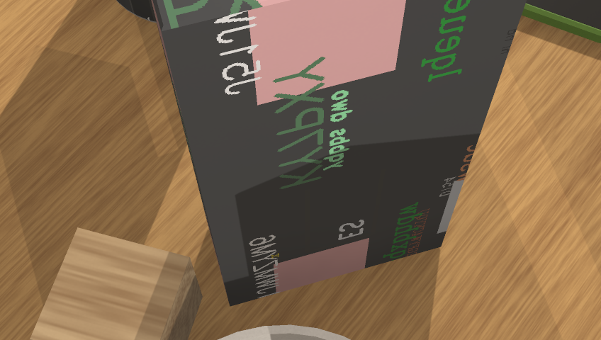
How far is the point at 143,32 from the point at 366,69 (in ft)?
0.68

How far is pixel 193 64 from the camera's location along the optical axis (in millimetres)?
200

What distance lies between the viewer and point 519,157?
1.236 ft

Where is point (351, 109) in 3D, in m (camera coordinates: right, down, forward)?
(0.014, -0.016, 0.239)

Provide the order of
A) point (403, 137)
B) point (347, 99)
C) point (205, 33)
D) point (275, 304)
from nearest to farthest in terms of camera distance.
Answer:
point (205, 33) < point (347, 99) < point (403, 137) < point (275, 304)

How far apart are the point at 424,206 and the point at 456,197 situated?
0.01m

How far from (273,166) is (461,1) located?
0.07 m

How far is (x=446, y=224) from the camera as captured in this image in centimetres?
33.7

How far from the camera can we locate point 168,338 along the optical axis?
0.31m

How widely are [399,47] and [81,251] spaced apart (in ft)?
0.49

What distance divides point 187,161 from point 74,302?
9.2cm

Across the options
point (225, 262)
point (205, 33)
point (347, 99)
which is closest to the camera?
point (205, 33)

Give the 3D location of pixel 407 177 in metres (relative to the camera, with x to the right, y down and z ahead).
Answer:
(0.034, 0.002, 0.288)

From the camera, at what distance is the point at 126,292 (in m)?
0.31

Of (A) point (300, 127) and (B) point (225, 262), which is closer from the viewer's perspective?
(A) point (300, 127)

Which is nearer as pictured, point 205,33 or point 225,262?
point 205,33

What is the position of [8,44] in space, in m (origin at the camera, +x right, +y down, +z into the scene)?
(-0.133, -0.057, 0.406)

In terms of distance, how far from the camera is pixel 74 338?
0.982ft

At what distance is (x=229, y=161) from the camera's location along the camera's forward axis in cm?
24.4

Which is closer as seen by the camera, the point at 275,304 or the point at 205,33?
the point at 205,33

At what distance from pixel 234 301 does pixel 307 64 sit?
6.03 inches

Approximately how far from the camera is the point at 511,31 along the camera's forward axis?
0.746 feet

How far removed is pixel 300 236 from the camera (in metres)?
0.31
